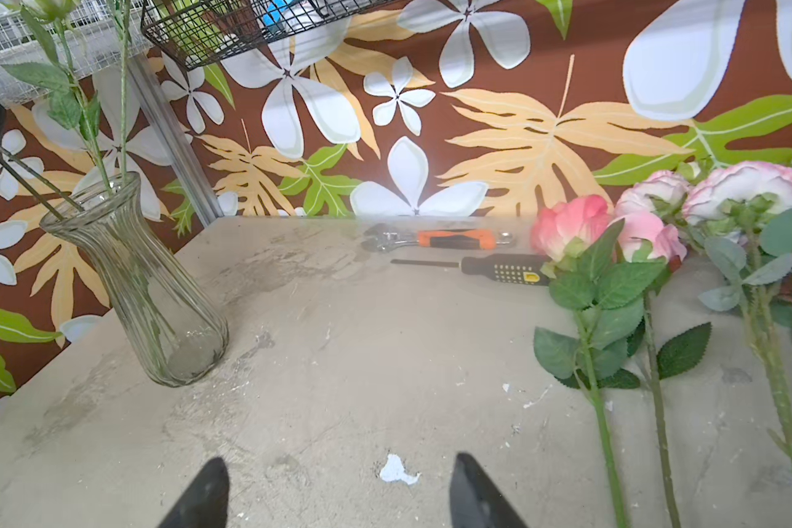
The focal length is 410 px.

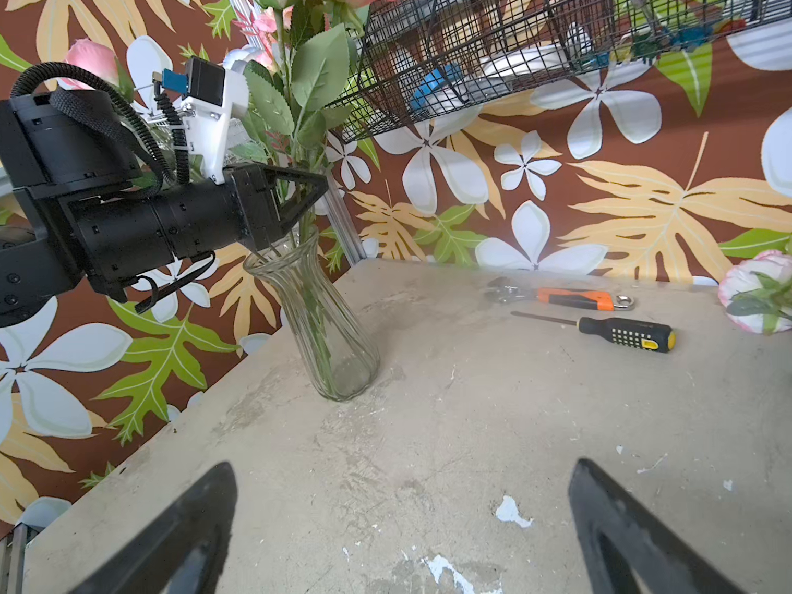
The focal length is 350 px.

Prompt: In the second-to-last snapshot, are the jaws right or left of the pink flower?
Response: Left

